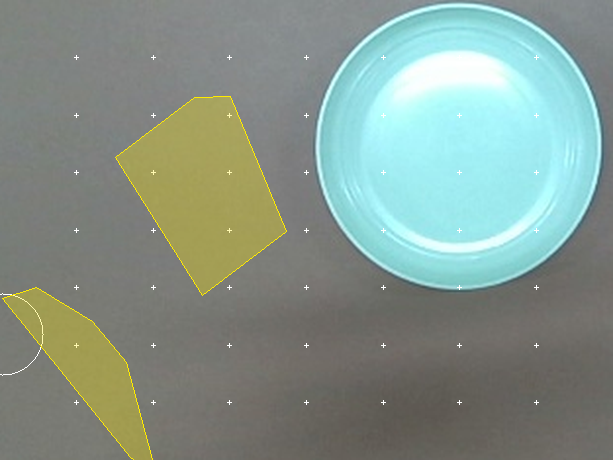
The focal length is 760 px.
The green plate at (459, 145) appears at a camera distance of 53.4 cm.
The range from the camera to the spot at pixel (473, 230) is 54.0 cm.
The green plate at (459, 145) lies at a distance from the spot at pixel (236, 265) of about 18.8 cm.
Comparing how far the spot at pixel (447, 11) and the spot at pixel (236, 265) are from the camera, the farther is the spot at pixel (236, 265).
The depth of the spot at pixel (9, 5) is 58.1 cm.
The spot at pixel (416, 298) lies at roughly 56.1 cm from the camera.
